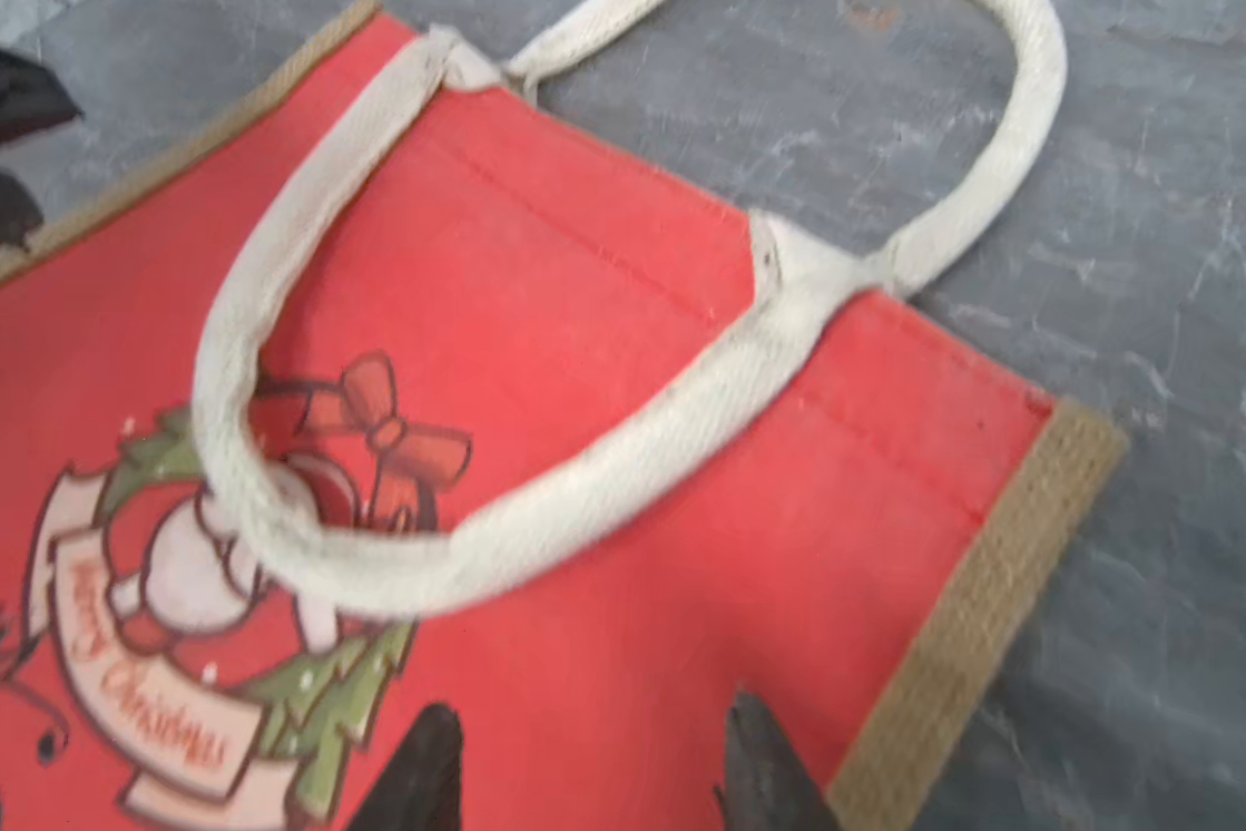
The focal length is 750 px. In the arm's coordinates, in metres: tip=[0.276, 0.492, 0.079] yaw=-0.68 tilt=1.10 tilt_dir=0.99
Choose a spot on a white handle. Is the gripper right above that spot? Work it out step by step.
White handle: at (380, 576)
Going straight down, the gripper lands at: (638, 801)
Offset right in the picture ≈ -0.052 m
Offset up in the picture ≈ 0.037 m
Picture right, in the arm's axes = (cos(yaw), sin(yaw)) = (cos(-0.68), sin(-0.68)) = (0.778, -0.629)
Picture up, in the arm's axes = (-sin(yaw), cos(yaw)) = (0.629, 0.778)
Move = offset right * picture right + offset up * picture up = -0.052 * (0.778, -0.629) + 0.037 * (0.629, 0.778) = (-0.017, 0.061) m
Goal = tip + move = (0.276, 0.492) + (-0.017, 0.061) = (0.259, 0.553) m
Length of the move = sqrt((-0.017)^2 + 0.061^2) = 0.063 m
Lined up (within 0.02 m)? 0.063 >= 0.02, so no
